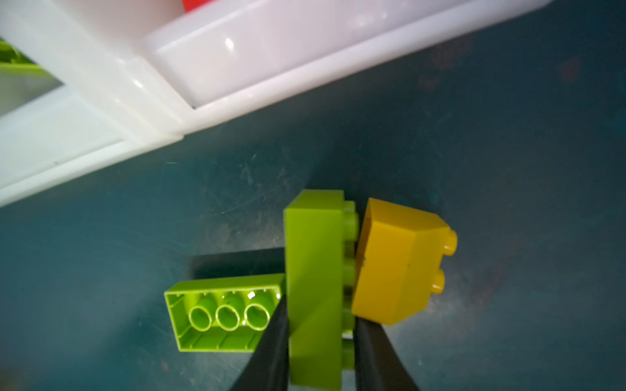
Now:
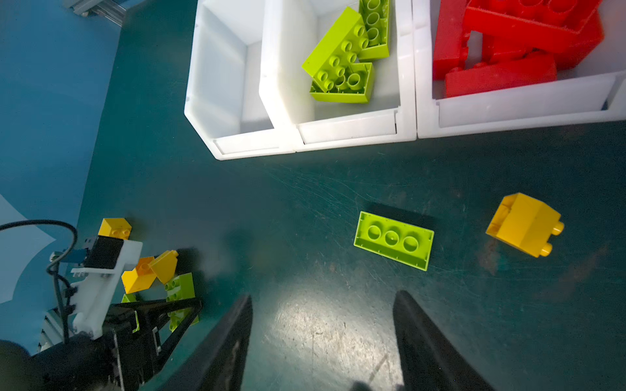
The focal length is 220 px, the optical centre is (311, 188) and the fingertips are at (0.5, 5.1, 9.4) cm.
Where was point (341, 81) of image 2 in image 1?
out of view
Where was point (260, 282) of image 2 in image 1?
out of view
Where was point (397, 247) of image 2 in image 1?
[240, 327]
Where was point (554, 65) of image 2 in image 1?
out of view
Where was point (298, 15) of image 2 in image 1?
out of view
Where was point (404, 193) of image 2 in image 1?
[226, 227]
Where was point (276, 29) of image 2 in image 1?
out of view
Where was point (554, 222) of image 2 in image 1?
[443, 237]
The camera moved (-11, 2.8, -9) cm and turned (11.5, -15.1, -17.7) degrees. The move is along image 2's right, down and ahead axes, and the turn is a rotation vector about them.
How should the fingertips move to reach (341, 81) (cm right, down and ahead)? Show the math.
In image 1: out of view, so can't triangulate
Estimated depth ≈ 23.1 cm
Right of the camera ≈ 3.2 cm
Down from the camera ≈ -10.5 cm
From the fingertips = (right, down, depth) − fingertips = (3.2, -10.5, 23.1) − (0.5, 5.1, 9.4) = (2.7, -15.6, 13.7) cm
If I closed now, would that point be between the fingertips? no
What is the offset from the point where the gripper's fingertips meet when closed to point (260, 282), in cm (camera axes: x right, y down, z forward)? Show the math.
In image 1: out of view, so can't triangulate
Estimated depth ≈ 26.9 cm
Right of the camera ≈ -6.3 cm
Down from the camera ≈ 10.9 cm
From the fingertips = (right, down, depth) − fingertips = (-6.3, 10.9, 26.9) − (0.5, 5.1, 9.4) = (-6.8, 5.8, 17.5) cm
If I closed now, would that point be between the fingertips? no
